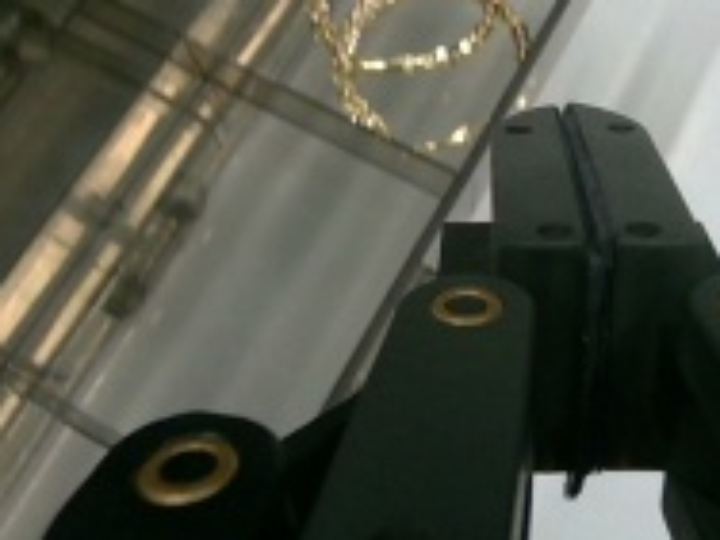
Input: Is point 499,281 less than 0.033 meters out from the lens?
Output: Nope
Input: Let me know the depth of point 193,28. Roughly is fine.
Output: 19 centimeters
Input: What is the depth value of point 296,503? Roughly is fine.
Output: 7 centimeters
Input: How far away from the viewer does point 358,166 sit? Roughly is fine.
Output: 22 centimeters
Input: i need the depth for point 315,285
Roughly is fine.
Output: 21 centimeters
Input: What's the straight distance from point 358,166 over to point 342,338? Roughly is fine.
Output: 4 centimeters
